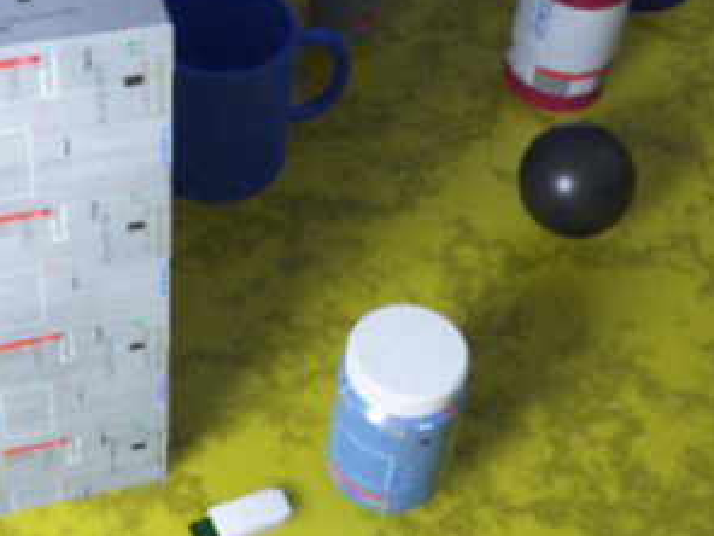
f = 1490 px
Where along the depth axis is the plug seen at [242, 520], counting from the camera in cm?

71.5 cm

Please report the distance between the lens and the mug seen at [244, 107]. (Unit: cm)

80.4 cm

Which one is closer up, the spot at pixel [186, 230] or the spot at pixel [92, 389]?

The spot at pixel [92, 389]

